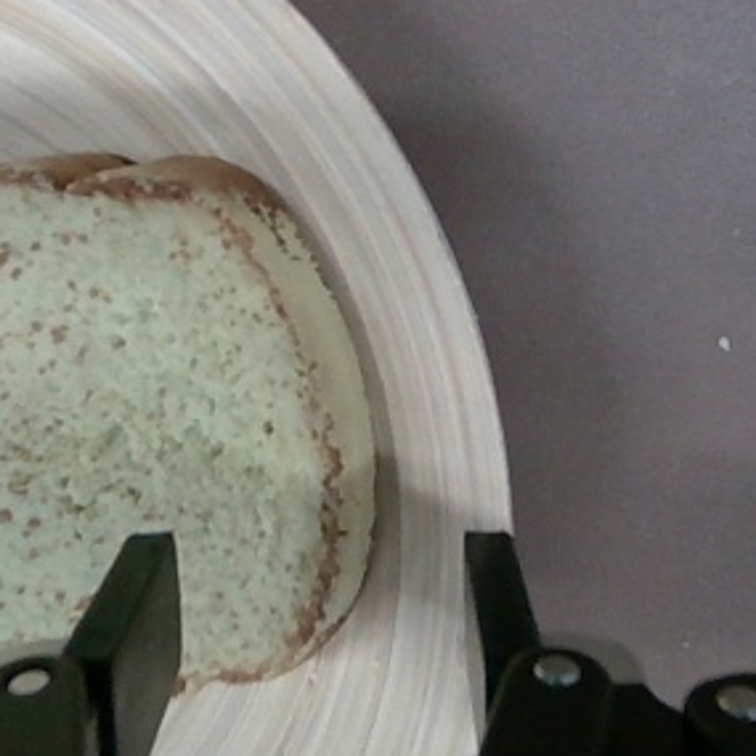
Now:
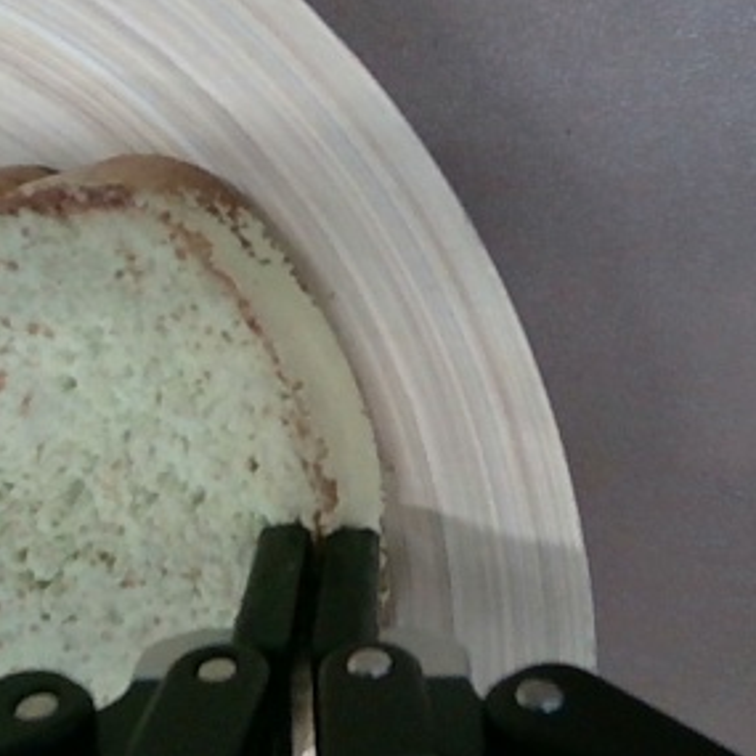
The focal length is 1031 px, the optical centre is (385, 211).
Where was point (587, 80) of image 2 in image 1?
[573, 123]
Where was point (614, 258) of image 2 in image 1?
[580, 279]
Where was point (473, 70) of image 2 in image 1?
[475, 103]
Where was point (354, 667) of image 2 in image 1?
on the gripper
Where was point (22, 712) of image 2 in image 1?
on the gripper
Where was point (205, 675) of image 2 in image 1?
on the gripper
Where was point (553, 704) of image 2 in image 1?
on the gripper
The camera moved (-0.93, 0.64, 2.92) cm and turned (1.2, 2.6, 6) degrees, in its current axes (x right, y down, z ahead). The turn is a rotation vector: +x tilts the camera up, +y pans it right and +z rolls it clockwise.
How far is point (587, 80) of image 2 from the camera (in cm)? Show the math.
Same point in image 1: (573, 123)
Lens distortion: small
Corrected for the turn = (573, 123) rotated by (-1.2, -2.6, -6) degrees = (516, 129)
Disparity in x = 516 - 587 = -71 px
Pixels from centre = 516 - 385 = 131 px
Depth = (focal length * move right - pixels from centre * move ahead) / disparity = (1031 * (-0.93) - 131 * 2.92) / (-71) = (-958.83 - 382.52) / (-71) = -1341.35 / (-71) = 18.9 cm
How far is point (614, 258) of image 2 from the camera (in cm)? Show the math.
Same point in image 1: (580, 279)
Lens distortion: small
Corrected for the turn = (580, 279) rotated by (-1.2, -2.6, -6) degrees = (539, 282)
Disparity in x = 539 - 614 = -75 px
Pixels from centre = 539 - 385 = 154 px
Depth = (focal length * move right - pixels from centre * move ahead) / disparity = (1031 * (-0.93) - 154 * 2.92) / (-75) = (-958.83 - 449.68) / (-75) = -1408.51 / (-75) = 18.8 cm
